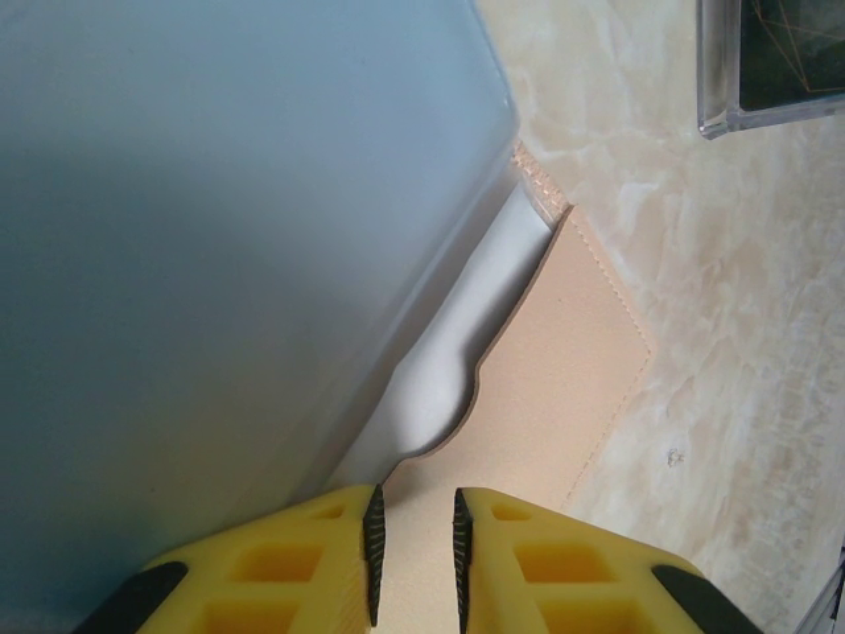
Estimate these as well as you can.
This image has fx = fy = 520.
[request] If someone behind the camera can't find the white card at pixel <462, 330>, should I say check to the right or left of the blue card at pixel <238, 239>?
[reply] Right.
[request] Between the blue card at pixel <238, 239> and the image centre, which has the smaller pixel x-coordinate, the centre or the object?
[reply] The object.
